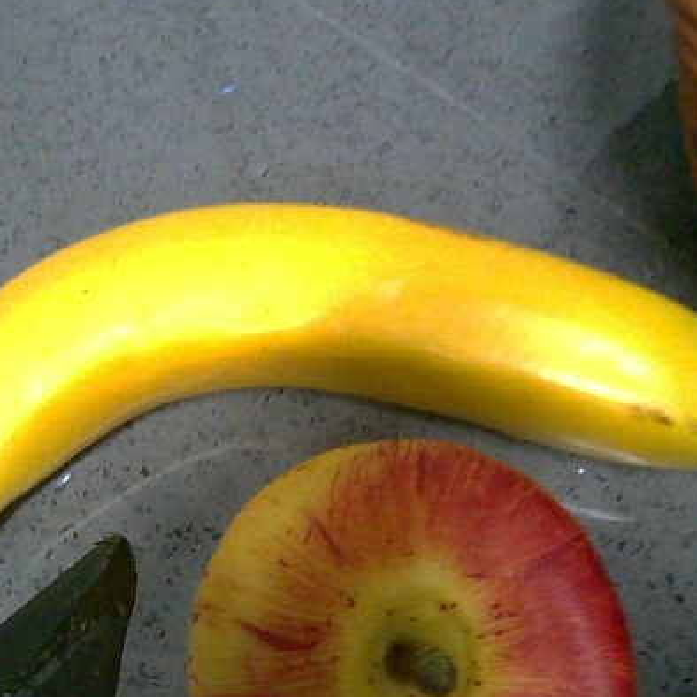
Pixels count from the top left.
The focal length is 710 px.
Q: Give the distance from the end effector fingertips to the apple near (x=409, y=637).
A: Around 15 millimetres.
